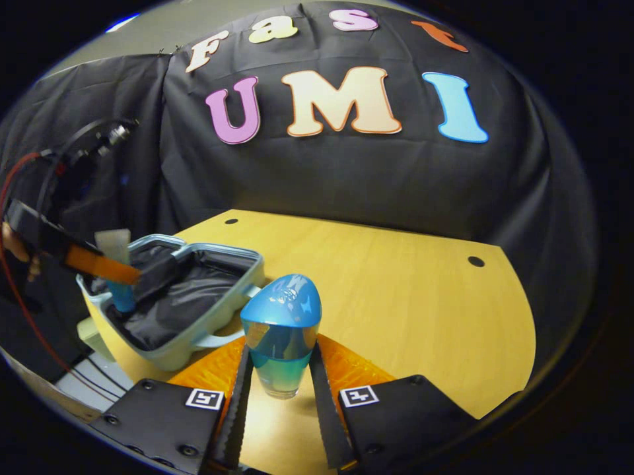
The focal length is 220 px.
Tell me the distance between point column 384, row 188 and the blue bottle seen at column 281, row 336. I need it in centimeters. That's roughly 67.8 centimeters.
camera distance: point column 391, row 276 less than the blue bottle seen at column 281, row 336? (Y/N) N
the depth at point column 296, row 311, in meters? Depth: 0.097 meters.
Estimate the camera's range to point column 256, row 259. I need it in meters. 0.430 meters from the camera.
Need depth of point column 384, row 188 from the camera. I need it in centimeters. It's roughly 67.5 centimeters from the lens.
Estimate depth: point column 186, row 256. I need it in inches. Depth: 17.8 inches.
